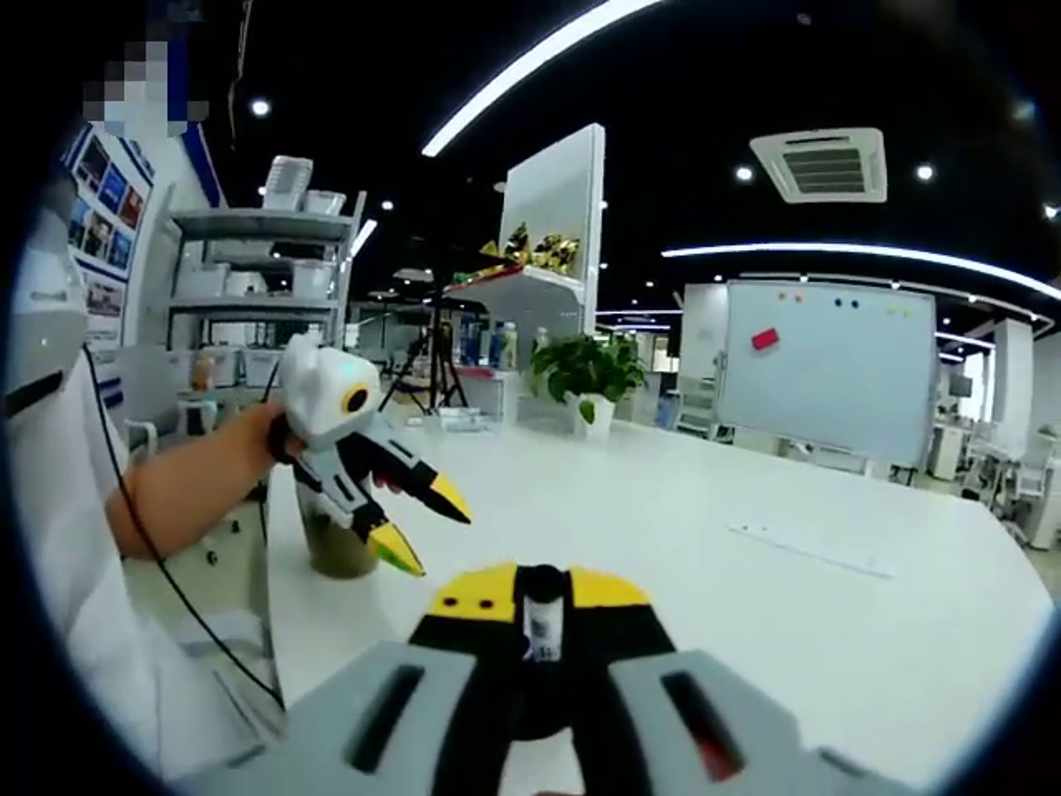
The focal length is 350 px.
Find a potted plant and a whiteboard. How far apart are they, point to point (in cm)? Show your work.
Potted plant: at (587, 373), depth ~ 97.7 cm
Whiteboard: at (846, 380), depth ~ 89.0 cm
Gap across the image ~ 93.8 cm
Depth gap = 97.7 - 89.0 = 8.7 cm
Straight-line distance = sqrt(gap across the image**2 + depth gap**2) = sqrt(93.8**2 + 8.7**2) = 94.2 cm
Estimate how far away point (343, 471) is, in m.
0.238
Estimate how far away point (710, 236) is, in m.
3.710
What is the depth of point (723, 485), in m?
0.656
